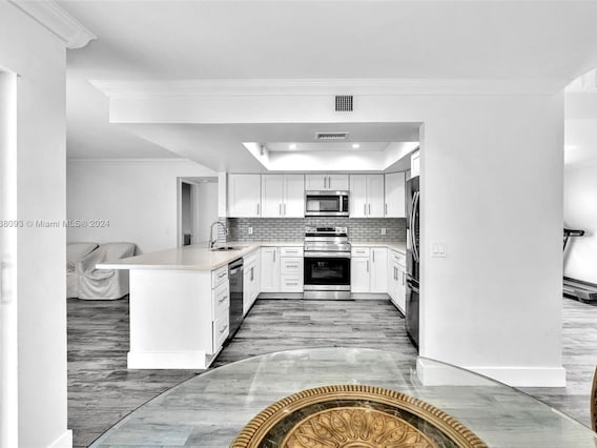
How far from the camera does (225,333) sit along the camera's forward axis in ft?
10.8

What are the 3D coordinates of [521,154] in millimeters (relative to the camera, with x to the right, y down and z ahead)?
(1778, -555, 2547)

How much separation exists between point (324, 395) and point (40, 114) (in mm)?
1882

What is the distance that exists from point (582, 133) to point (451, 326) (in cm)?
334

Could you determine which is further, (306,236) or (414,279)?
(306,236)

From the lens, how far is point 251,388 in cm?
154

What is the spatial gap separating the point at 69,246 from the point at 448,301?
5952mm

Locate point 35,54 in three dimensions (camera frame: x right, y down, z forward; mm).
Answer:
(-1287, -831, 1663)

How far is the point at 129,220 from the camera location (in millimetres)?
6134

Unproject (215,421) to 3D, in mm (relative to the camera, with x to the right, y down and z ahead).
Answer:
(-334, 802, 1351)

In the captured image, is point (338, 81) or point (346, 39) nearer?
point (346, 39)

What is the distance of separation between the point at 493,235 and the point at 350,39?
1.84 meters

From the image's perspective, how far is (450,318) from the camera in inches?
103

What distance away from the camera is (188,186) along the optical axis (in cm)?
763

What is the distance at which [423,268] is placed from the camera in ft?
8.74

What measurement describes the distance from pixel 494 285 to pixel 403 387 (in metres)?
1.63

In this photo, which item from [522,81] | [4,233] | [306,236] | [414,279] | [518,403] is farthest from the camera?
[306,236]

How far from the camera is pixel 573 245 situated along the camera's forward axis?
20.9 ft

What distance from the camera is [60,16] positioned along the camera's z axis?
172cm

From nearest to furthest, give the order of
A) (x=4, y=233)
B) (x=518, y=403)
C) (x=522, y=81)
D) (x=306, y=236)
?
(x=518, y=403) < (x=4, y=233) < (x=522, y=81) < (x=306, y=236)

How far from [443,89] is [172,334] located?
3.06 m

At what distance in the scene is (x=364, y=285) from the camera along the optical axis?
5216 mm

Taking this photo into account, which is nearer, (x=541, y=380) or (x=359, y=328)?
(x=541, y=380)
